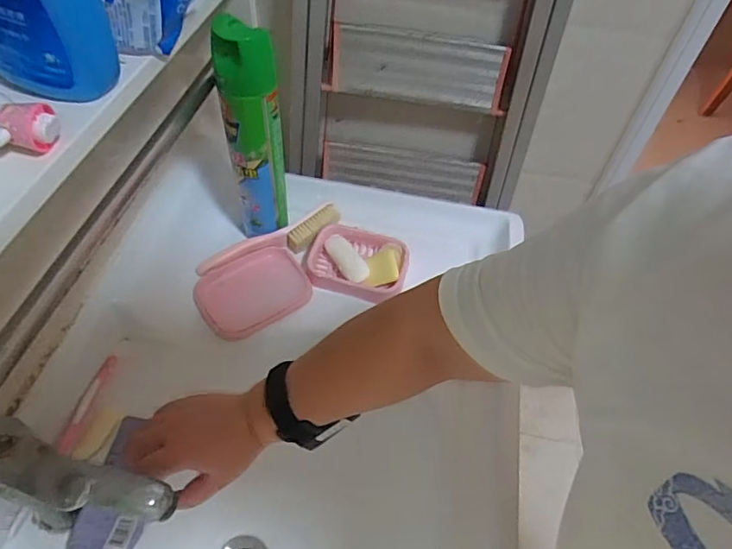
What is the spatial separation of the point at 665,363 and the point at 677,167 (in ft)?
0.304

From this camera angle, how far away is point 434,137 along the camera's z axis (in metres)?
1.017

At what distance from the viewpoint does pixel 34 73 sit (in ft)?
1.023

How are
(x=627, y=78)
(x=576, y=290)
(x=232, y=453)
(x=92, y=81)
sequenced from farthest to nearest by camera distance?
(x=627, y=78)
(x=232, y=453)
(x=92, y=81)
(x=576, y=290)

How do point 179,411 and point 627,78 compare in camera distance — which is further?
point 627,78

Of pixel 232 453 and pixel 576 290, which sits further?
pixel 232 453

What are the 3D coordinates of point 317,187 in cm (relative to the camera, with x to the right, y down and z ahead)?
(-6.9, -12.3, 72.1)

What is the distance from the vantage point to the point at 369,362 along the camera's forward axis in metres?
0.414

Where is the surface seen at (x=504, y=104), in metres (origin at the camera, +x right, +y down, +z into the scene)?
(0.242, -0.298, 0.890)

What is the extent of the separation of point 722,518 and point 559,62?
78.7cm

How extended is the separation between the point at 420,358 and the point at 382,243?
297 millimetres

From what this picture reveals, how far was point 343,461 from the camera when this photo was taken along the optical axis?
65.6 cm

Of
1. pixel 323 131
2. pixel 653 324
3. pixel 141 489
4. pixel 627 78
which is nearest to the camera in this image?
pixel 653 324

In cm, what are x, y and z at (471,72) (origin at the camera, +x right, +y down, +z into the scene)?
(17.7, -34.0, 85.4)

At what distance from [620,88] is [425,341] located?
749 mm

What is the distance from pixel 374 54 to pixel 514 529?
73.2cm

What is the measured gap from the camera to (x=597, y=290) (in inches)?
9.70

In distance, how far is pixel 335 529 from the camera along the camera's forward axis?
0.610 meters

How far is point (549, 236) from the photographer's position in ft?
0.942

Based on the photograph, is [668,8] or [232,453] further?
[668,8]

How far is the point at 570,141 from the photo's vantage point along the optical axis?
0.961 metres

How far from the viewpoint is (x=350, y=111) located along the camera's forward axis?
0.959 m

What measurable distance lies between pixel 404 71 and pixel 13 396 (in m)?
0.730
